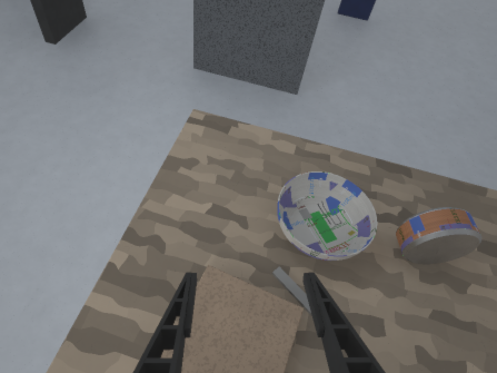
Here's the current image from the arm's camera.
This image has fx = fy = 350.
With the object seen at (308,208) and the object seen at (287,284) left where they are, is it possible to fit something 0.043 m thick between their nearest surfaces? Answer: nope
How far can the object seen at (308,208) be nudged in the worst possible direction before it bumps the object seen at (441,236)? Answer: 0.028 m
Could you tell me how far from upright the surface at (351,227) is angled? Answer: 44 deg
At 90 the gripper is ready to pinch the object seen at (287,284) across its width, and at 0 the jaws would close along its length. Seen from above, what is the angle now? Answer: 49 deg
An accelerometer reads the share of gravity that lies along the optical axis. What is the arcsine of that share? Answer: 52 deg
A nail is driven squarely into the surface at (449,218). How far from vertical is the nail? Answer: 12 deg
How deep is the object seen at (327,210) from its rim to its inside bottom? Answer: 0.042 m
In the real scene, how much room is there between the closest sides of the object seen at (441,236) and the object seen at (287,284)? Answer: 0.124 m
